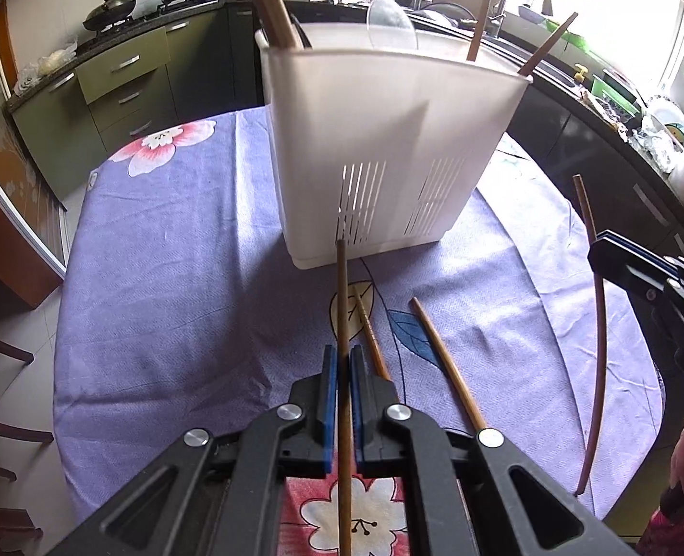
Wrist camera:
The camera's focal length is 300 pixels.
Along the camera's viewing axis, the dark chopstick near x=342, y=304 is 13.9 centimetres out.
In the real scene, the dark chopstick near x=342, y=304 and the tablecloth near x=177, y=280 are separated by 14.5 centimetres, point to point.
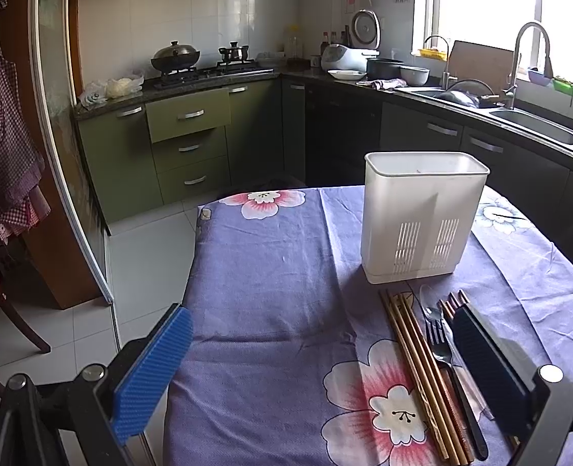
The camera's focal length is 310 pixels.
Along the camera's viewing axis, the white slotted utensil holder near x=423, y=216 is 32.8 centimetres out.
In the real scene, the white slotted utensil holder near x=423, y=216 and the black fork near x=444, y=355 are separated by 15.8 centimetres, point to point.
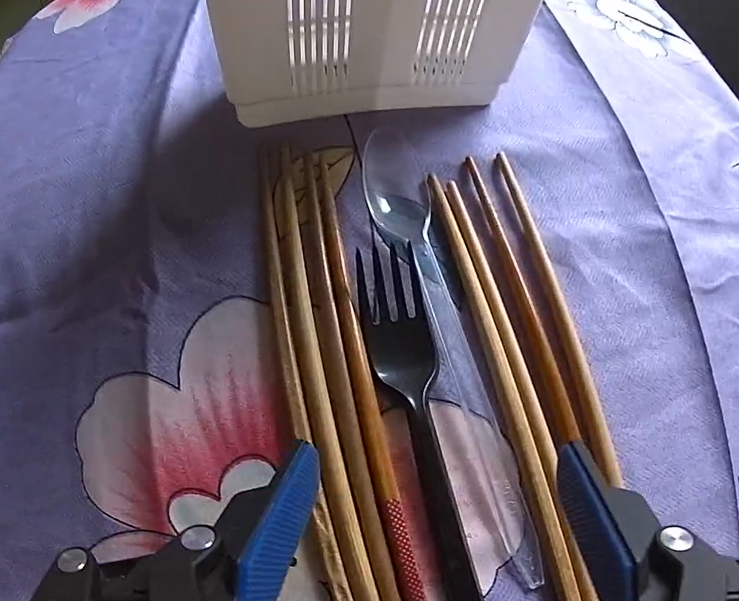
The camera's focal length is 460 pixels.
Along the camera's viewing axis, the purple flowered tablecloth near x=702, y=295 is 17.8 centimetres out.
In the real scene, the spot at x=385, y=194 and the purple flowered tablecloth near x=702, y=295 are separated by 15.9 centimetres, point to point.
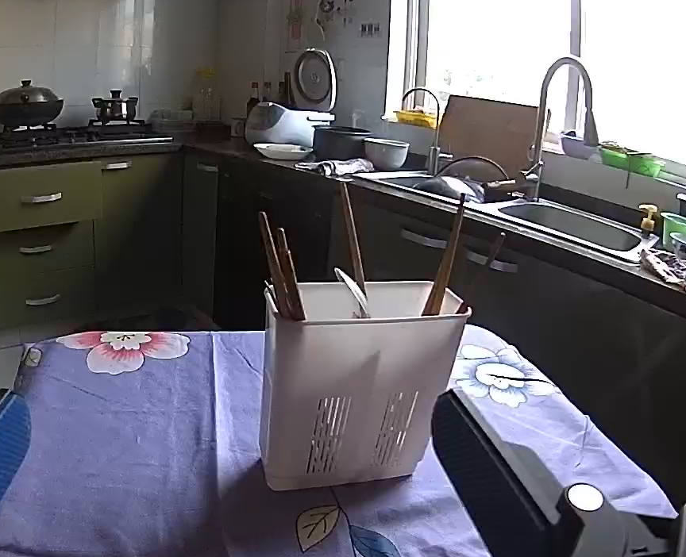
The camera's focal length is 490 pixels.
Along the camera's viewing axis, the white utensil holder near x=358, y=386 is 33.7 centimetres out.
In the real scene, the sink near x=572, y=224 and the white utensil holder near x=358, y=386 are separated by 113.5 centimetres, point to point.
